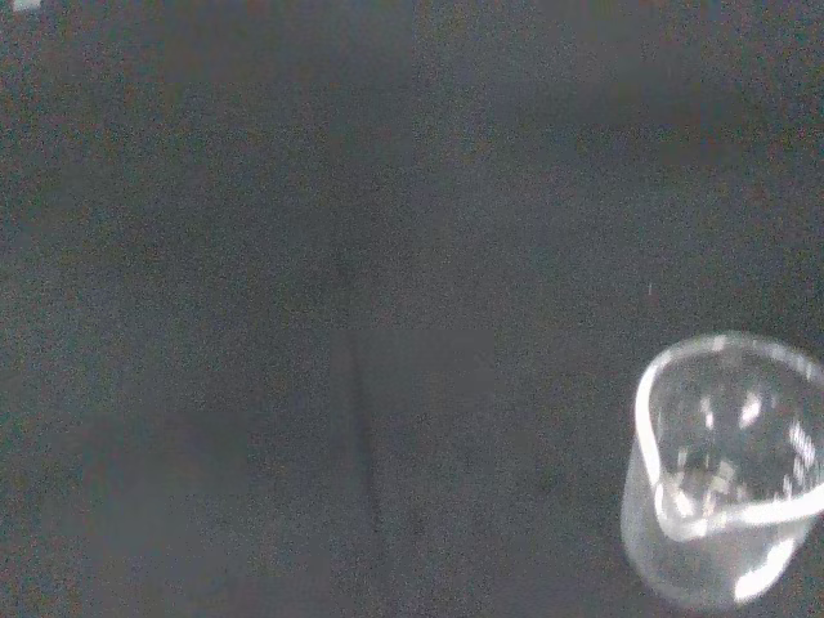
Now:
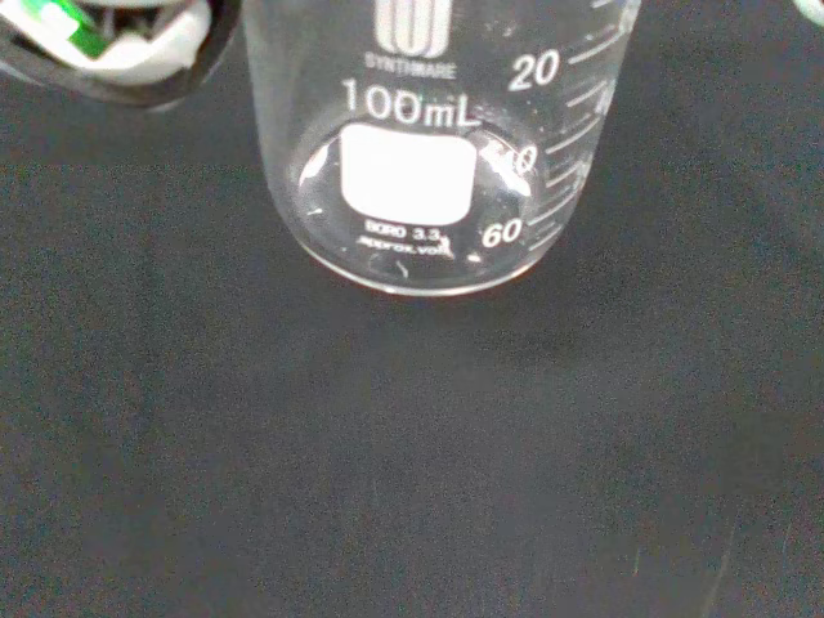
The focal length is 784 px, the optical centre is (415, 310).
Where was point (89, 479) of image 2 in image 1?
out of view
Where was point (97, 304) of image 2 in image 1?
[329, 492]
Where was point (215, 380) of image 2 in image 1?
[438, 571]
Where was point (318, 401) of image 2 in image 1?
[528, 592]
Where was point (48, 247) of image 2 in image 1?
[278, 431]
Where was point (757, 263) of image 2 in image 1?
out of view
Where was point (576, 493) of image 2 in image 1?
out of view
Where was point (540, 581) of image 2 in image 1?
out of view
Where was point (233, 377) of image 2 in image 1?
[453, 568]
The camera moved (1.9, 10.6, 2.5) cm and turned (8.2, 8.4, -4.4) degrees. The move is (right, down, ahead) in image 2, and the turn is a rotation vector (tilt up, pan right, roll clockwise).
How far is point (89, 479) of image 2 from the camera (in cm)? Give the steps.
Match in image 1: out of view, so can't triangulate
Depth by eye ≈ 20.5 cm
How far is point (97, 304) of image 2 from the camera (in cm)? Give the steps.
Match in image 1: (329, 492)
Lens distortion: small
Without the rotation = (329, 492) rotated by (-8.2, -8.4, 4.4) degrees = (184, 610)
Parallax in y = 610 - 304 = 306 px
Pixels from centre = 610 - 310 = 300 px
Depth = (focal length · move down - pixels from centre · move ahead) / parallax = (784 · 10.6 - 300 · 2.5) / 306 = (8310.4 - 750) / 306 = 7560.4 / 306 = 24.7 cm
